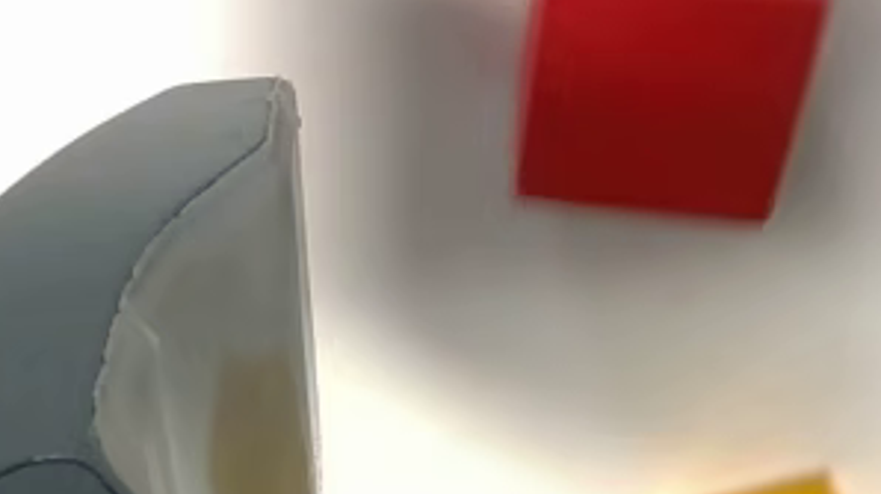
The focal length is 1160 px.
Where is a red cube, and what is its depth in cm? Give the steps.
Pixel: (675, 34)
Opposite edges: (526, 44), (809, 73)
Apparent size = √((809 - 526)² + (73 - 44)²) = 284 px
Real size ≈ 4.1 cm
Depth = focal length · real size / apparent size = 1160 · 4.1 / 284 = 16.7 cm
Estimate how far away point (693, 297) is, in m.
0.236
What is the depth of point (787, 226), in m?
0.224
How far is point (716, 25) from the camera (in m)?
0.166
